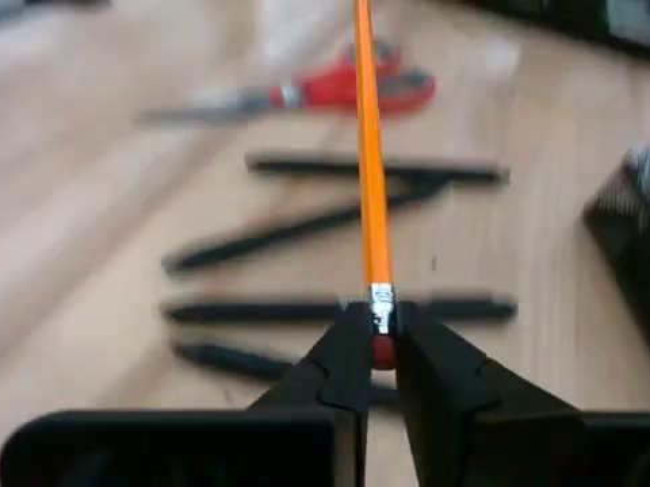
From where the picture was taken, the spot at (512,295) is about 7.6 in away.
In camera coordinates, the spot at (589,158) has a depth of 10.9 in.
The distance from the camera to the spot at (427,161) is 9.8 in.
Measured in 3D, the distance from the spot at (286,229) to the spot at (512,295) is 4.1 in.
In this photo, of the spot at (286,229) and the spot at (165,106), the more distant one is the spot at (165,106).
